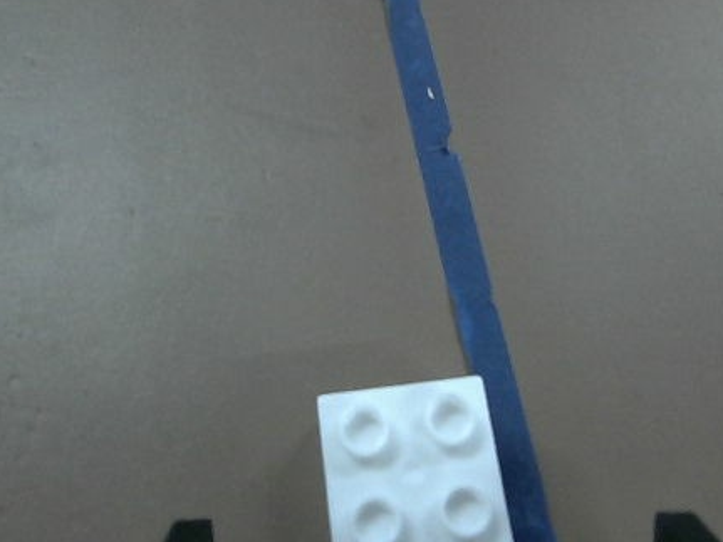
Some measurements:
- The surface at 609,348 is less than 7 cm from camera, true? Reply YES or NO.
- NO.
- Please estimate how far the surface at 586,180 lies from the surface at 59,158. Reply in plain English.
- They're about 12.5 cm apart.
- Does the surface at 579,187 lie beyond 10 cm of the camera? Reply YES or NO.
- YES.
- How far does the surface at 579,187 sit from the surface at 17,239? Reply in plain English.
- Close to 13.1 cm.
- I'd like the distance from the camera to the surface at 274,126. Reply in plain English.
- Somewhere near 18.9 cm.
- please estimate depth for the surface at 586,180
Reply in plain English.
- Estimated at 18.6 cm.
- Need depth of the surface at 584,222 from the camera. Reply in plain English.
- 18.2 cm.
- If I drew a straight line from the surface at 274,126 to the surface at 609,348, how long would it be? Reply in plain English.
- Straight line: 9.4 cm.
